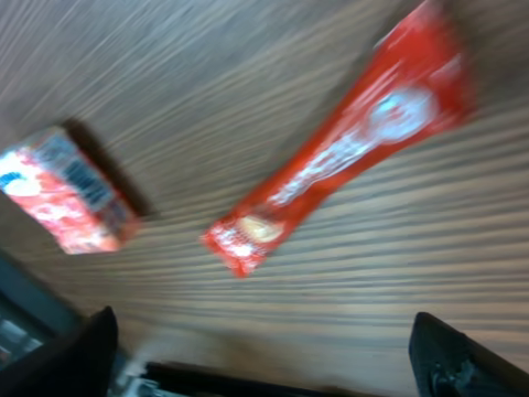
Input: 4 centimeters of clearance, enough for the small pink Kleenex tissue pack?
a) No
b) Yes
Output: a)
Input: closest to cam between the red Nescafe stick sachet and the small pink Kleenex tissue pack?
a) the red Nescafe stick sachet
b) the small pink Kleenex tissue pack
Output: a)
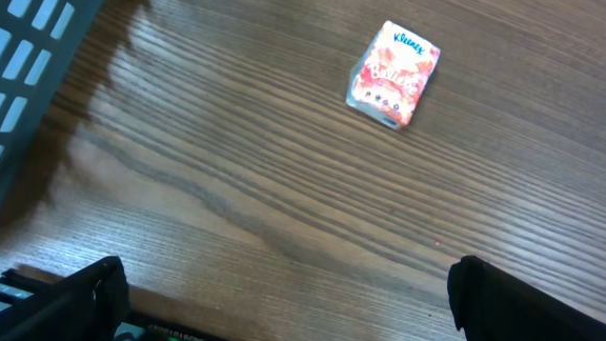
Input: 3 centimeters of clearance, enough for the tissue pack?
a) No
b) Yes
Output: a)
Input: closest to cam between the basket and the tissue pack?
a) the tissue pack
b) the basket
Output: b)
